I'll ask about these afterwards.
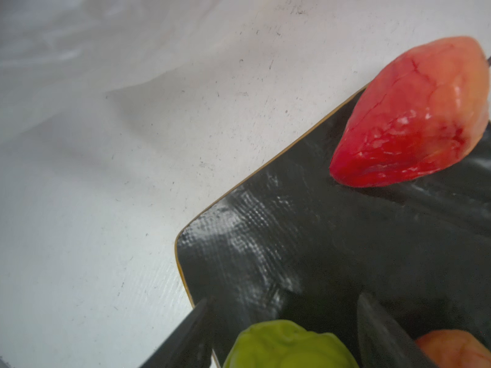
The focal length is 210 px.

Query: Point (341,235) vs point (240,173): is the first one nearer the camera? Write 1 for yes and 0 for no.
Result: 1
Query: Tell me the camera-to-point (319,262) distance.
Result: roughly 0.121 meters
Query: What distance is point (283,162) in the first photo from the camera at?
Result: roughly 0.141 meters
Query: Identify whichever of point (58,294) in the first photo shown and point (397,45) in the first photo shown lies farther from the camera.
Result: point (58,294) in the first photo shown
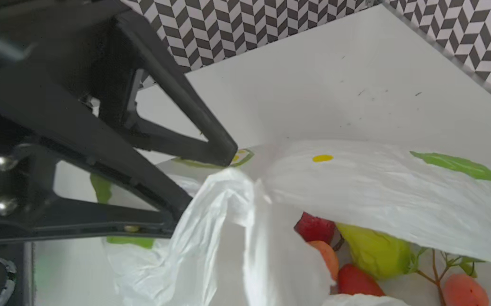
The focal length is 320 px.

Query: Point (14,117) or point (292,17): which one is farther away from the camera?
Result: point (292,17)
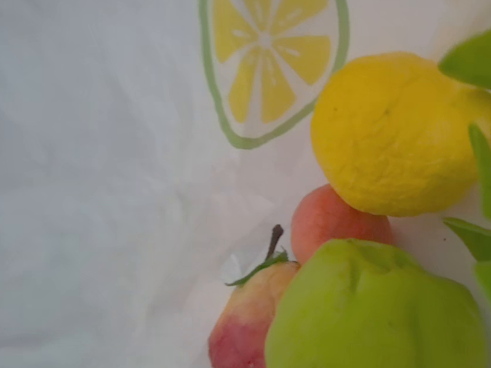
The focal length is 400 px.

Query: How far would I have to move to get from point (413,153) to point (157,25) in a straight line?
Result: roughly 0.249 meters
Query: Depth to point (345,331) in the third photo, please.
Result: roughly 0.088 meters
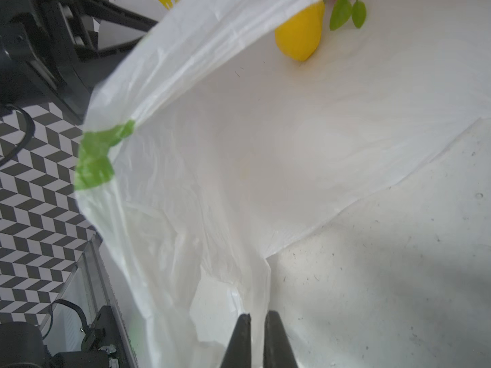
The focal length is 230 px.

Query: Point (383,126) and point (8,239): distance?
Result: roughly 0.614 meters
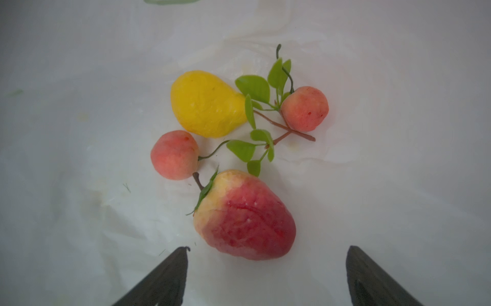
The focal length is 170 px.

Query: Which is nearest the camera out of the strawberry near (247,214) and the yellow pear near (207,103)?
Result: the strawberry
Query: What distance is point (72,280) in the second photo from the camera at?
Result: roughly 0.386 meters
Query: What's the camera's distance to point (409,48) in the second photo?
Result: roughly 0.577 meters
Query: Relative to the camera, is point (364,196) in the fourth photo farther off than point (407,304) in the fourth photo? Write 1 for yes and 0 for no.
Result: 1
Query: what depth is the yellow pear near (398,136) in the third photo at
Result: roughly 0.102 meters
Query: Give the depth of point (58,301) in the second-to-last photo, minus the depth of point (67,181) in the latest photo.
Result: 0.259 meters
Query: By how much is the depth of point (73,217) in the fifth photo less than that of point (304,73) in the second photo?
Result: 0.391 meters
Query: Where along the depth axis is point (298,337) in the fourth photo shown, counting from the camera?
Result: roughly 0.168 meters
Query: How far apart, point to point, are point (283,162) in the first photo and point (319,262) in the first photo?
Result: roughly 0.064 meters
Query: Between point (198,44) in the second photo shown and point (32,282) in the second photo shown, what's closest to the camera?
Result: point (32,282) in the second photo shown
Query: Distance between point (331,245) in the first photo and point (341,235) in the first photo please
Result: roughly 0.009 meters
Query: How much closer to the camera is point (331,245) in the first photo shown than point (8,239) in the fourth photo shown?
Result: 0.284 meters
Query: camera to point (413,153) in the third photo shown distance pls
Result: roughly 0.101 meters
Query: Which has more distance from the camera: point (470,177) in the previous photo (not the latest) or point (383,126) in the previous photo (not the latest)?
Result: point (383,126) in the previous photo (not the latest)
